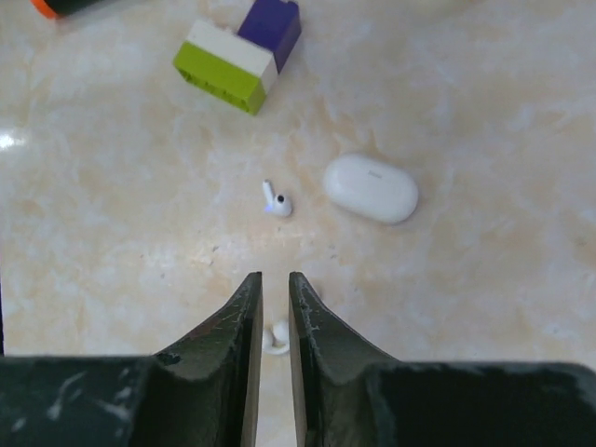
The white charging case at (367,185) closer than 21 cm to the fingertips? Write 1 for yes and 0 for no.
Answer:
1
